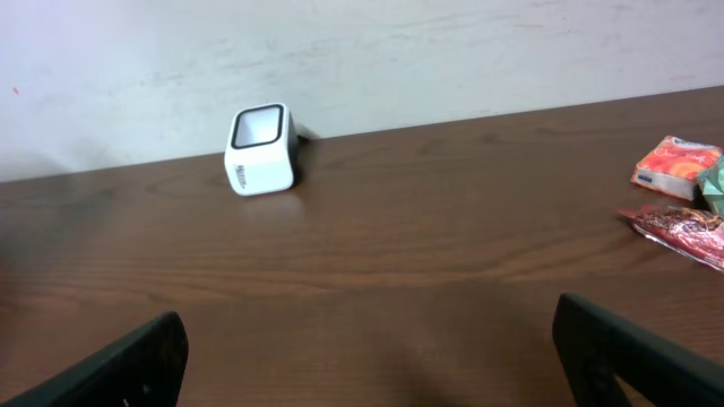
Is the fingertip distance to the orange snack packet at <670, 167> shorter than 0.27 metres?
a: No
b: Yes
a
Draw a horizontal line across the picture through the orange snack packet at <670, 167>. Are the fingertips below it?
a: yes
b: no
a
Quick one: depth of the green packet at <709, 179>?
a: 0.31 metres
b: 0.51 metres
a
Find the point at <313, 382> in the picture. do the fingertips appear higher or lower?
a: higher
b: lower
a
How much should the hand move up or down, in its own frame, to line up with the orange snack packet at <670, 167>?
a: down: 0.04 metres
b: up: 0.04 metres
a
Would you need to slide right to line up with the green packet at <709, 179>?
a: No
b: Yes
b
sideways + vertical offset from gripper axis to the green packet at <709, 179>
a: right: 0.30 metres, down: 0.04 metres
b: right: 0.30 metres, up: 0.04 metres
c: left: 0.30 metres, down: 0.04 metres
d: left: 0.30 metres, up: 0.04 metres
a
